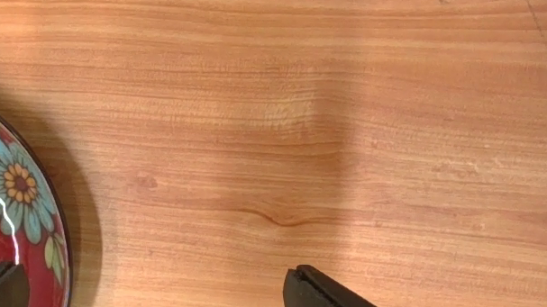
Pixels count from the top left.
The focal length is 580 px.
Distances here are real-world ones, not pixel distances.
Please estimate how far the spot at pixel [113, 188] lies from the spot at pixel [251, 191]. 6.0 cm
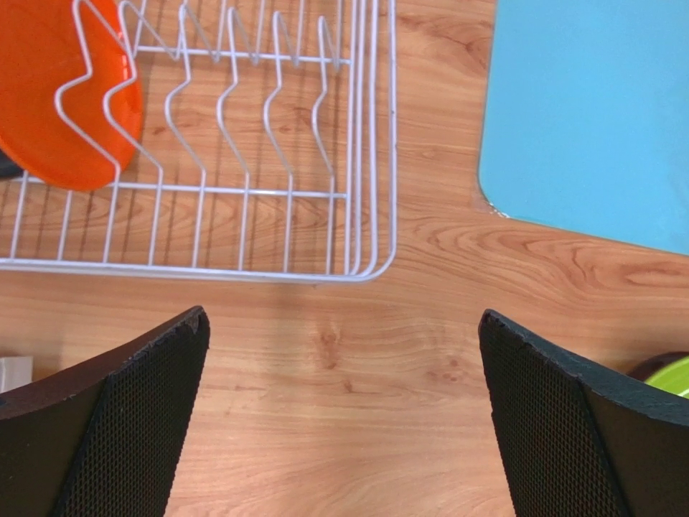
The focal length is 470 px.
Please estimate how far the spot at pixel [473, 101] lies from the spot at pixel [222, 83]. 20.7 cm
